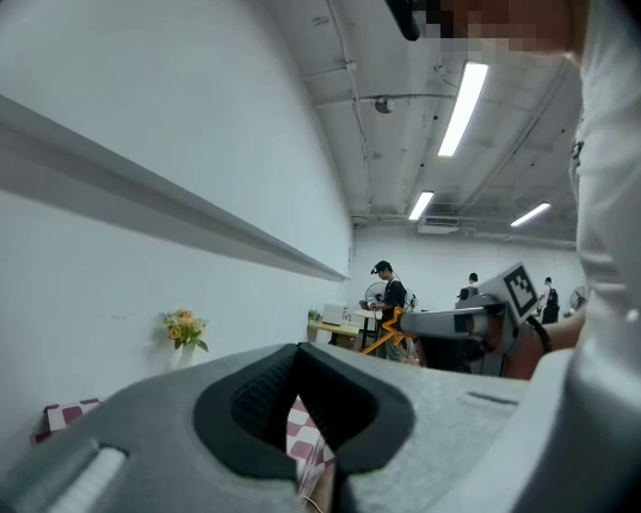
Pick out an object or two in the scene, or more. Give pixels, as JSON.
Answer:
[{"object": "star", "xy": [389, 329]}]

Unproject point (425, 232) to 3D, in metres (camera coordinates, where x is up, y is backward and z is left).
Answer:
(0.669, -4.630, -2.872)

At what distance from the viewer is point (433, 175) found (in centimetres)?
314.0

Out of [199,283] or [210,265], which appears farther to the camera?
[210,265]

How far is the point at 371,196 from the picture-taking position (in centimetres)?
398.0

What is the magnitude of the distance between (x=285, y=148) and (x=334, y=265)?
1916mm

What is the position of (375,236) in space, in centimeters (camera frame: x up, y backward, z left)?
(56.4, -510.8, -157.6)

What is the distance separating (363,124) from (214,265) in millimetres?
2563

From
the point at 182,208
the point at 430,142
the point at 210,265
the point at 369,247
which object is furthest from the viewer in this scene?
the point at 369,247

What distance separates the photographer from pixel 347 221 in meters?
4.05

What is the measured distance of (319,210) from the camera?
186.8cm

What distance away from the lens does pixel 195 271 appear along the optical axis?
26.08 inches

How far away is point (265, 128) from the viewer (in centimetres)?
84.6

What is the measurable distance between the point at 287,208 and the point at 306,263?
35.77 inches

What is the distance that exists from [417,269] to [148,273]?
5.31 metres

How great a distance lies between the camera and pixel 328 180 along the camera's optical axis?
2255 millimetres

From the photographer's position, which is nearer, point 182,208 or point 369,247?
point 182,208

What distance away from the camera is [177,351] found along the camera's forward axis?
55.3 cm
